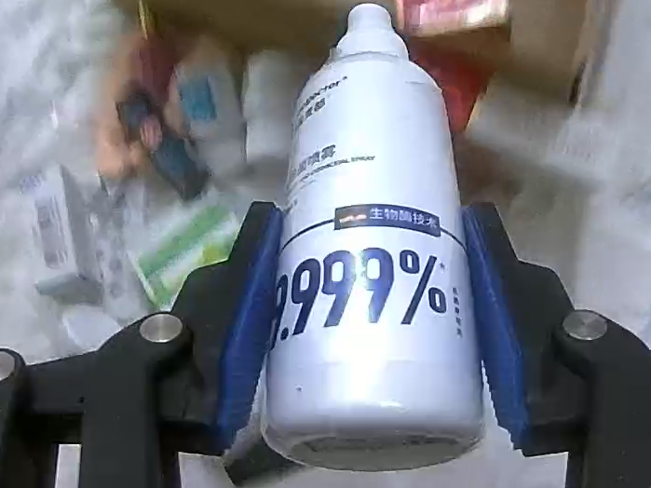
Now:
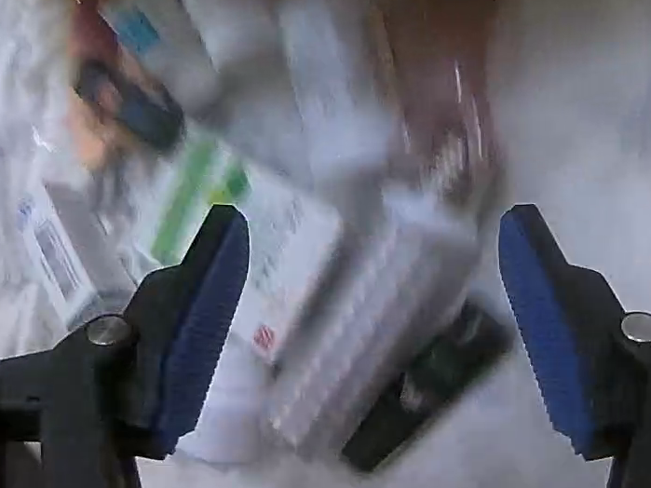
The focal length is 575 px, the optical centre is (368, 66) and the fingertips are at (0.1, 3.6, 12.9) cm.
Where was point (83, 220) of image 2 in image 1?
[77, 210]
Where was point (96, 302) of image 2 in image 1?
[79, 281]
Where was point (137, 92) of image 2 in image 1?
[178, 143]
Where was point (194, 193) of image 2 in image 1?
[195, 240]
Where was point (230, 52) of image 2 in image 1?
[266, 154]
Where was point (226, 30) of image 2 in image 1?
[275, 141]
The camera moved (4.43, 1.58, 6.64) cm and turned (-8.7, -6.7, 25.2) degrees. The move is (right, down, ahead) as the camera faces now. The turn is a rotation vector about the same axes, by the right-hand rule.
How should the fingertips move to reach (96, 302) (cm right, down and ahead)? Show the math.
Same point in image 1: (79, 281)
Lens distortion: large, but it mostly cancels out here
Without the rotation = (79, 281) rotated by (8.7, 6.7, -25.2) degrees = (258, 260)
Disparity in x = 258 - 96 = 162 px
Pixels from centre = 258 - 368 = -110 px
Depth = (focal length · move right - pixels from centre · move ahead) / disparity = (575 · 4.43 - (-110) · 6.64) / 162 = (2547.25 - (-730.4)) / 162 = 3277.65 / 162 = 20.2 cm
Right of the camera ≈ -11.1 cm
Down from the camera ≈ 9.7 cm
From the fingertips = (right, down, depth) - fingertips = (-11.1, 9.7, 20.2) - (0.1, 3.6, 12.9) = (-11.2, 6.1, 7.3) cm
Between the fingers? no
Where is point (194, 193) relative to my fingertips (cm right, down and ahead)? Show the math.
Same point in image 1: (195, 240)
Lens distortion: large, but it mostly cancels out here
Without the rotation = (195, 240) rotated by (8.7, 6.7, -25.2) degrees = (336, 187)
Disparity in x = 336 - 194 = 142 px
Pixels from centre = 336 - 368 = -32 px
Depth = (focal length · move right - pixels from centre · move ahead) / disparity = (575 · 4.43 - (-32) · 6.64) / 142 = (2547.25 - (-212.48)) / 142 = 2759.73 / 142 = 19.4 cm
Right of the camera ≈ -6.2 cm
Down from the camera ≈ 4.5 cm
From the fingertips = (right, down, depth) - fingertips = (-6.2, 4.5, 19.4) - (0.1, 3.6, 12.9) = (-6.3, 0.9, 6.5) cm
Between the fingers? no
